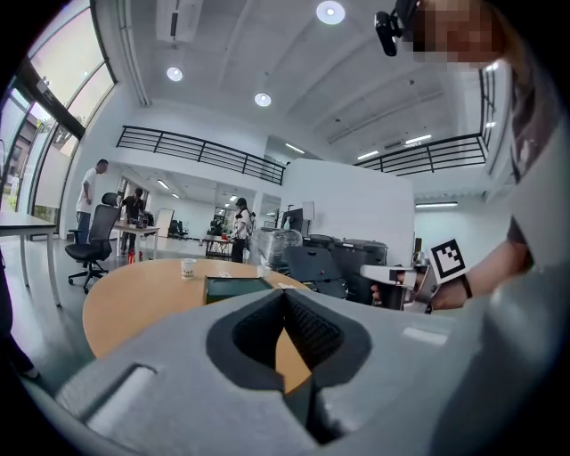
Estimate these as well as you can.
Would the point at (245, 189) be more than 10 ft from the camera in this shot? Yes.
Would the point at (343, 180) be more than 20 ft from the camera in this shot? No.
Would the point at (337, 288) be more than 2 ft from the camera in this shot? Yes.
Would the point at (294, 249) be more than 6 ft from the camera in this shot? No.
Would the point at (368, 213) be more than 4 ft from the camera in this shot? Yes.
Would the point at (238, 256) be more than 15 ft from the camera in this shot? No.
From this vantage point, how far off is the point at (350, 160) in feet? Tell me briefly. About 23.4 ft.
